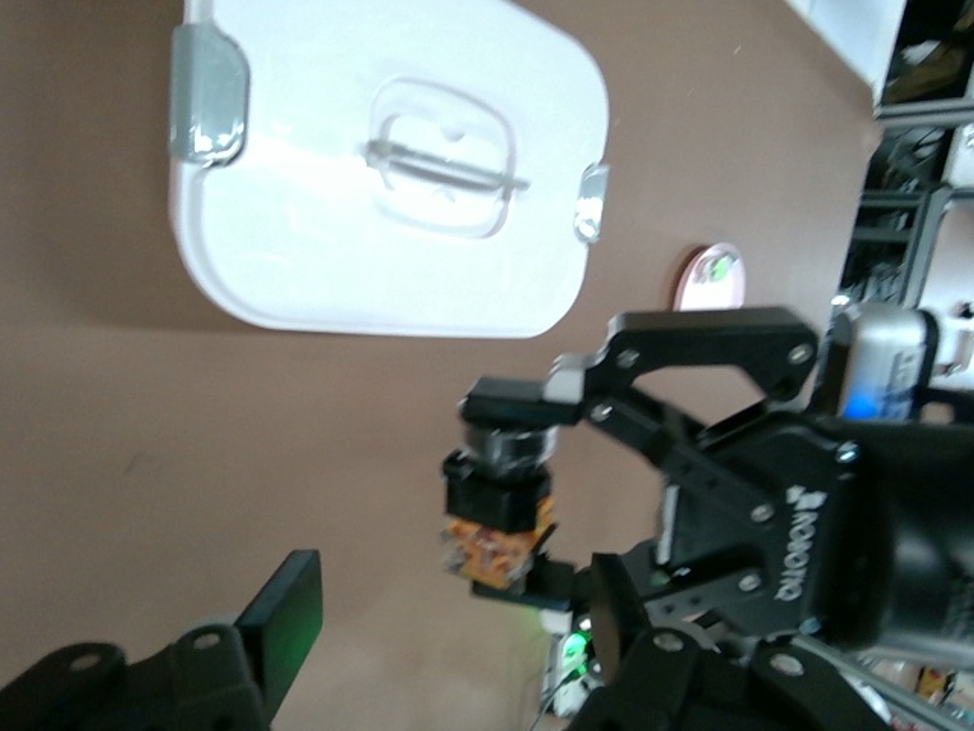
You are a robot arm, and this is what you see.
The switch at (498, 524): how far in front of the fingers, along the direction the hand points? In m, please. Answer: roughly 0.04 meters
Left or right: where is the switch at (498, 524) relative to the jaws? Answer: right
